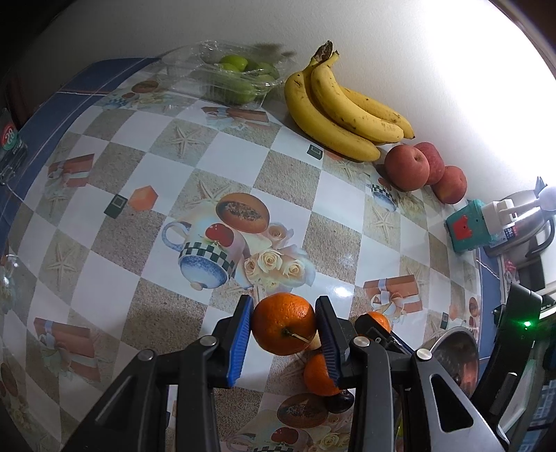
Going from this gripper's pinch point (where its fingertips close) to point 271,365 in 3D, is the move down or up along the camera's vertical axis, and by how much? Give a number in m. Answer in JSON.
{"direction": "down", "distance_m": 0.070}

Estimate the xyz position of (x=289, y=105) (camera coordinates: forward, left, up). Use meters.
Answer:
(0.243, -0.011, 0.187)

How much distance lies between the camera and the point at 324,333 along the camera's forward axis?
0.091m

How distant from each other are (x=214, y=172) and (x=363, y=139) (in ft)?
0.665

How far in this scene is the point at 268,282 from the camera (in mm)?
189

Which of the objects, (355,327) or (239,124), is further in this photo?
(239,124)

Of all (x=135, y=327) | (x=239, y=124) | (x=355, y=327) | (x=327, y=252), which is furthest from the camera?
(x=239, y=124)

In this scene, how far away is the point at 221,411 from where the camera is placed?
5.39 inches

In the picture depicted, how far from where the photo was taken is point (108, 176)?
169 mm

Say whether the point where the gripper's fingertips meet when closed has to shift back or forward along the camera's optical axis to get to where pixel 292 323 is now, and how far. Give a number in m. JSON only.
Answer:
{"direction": "back", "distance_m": 0.028}

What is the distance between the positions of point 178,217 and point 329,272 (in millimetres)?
157

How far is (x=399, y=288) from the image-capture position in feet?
0.754

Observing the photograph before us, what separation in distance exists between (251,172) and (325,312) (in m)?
0.172

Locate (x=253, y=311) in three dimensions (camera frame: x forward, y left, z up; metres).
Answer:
(0.111, 0.015, -0.036)

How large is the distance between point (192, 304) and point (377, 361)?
149 mm

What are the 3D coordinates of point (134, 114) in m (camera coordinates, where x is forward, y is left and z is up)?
(0.200, 0.202, 0.179)

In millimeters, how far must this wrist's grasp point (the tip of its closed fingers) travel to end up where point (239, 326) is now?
48

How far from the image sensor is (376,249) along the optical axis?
237 millimetres

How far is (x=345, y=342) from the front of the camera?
0.244ft

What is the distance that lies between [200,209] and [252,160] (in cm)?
8.3

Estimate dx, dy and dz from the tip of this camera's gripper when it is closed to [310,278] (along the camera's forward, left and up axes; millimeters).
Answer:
(71, -27, 3)

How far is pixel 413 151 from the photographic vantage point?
25.4cm

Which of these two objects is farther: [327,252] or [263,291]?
[327,252]

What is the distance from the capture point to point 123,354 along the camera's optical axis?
12.7 centimetres

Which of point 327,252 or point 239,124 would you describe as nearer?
point 327,252

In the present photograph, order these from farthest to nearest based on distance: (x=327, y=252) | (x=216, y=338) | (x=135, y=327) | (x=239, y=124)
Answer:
(x=239, y=124) > (x=327, y=252) > (x=135, y=327) > (x=216, y=338)

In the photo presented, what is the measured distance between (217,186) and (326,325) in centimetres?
17.1
